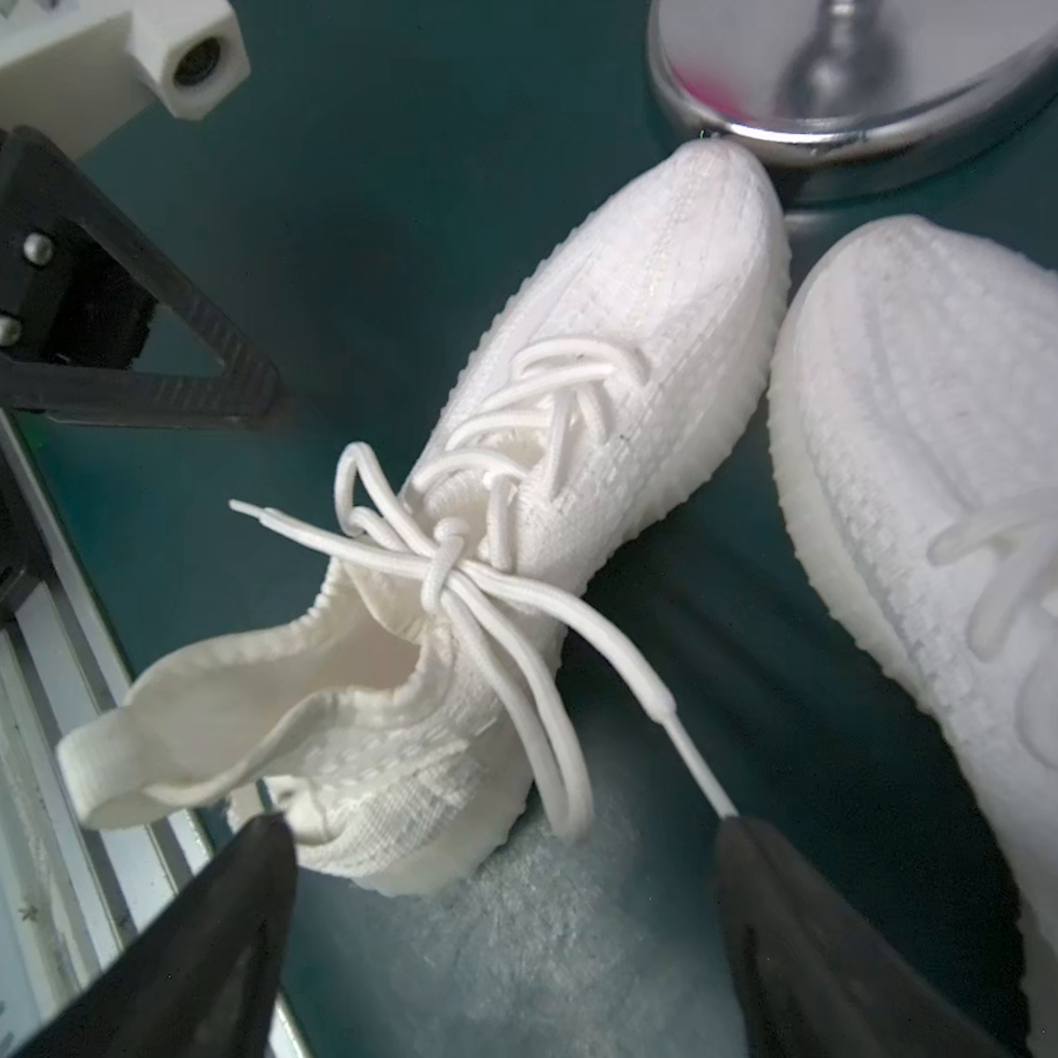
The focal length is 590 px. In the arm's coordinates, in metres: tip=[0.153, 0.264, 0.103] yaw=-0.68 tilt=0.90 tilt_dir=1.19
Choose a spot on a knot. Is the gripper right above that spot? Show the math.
Knot: at (449, 531)
Spot straight below the gripper: (564, 832)
Error right in the image ~ -0.022 m
Error up in the image ~ 0.065 m
Image right, in the arm's axes = (cos(yaw), sin(yaw)) = (cos(-0.68), sin(-0.68)) = (0.778, -0.629)
Image up, in the arm's axes = (-sin(yaw), cos(yaw)) = (0.629, 0.778)
Move = error right * image right + error up * image up = -0.022 * (0.778, -0.629) + 0.065 * (0.629, 0.778) = (0.024, 0.064) m
Goal = tip + move = (0.153, 0.264) + (0.024, 0.064) = (0.177, 0.328) m
Distance to move = sqrt(0.024**2 + 0.064**2) = 0.068 m
Lined up (within 0.02 m)? 0.068 >= 0.02, so no
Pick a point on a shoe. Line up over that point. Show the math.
Shoe: at (1054, 541)
Spot straight below the gripper: (564, 832)
Error right in the image ~ 0.104 m
Error up in the image ~ 0.053 m
Image right, in the arm's axes = (cos(yaw), sin(yaw)) = (cos(-0.68), sin(-0.68)) = (0.778, -0.629)
Image up, in the arm's axes = (-sin(yaw), cos(yaw)) = (0.629, 0.778)
Move = error right * image right + error up * image up = 0.104 * (0.778, -0.629) + 0.053 * (0.629, 0.778) = (0.114, -0.024) m
Goal = tip + move = (0.153, 0.264) + (0.114, -0.024) = (0.267, 0.240) m
Distance to move = sqrt(0.114**2 + (-0.024)**2) = 0.116 m
Lined up before the move (within 0.02 m)? 0.116 >= 0.02, so no
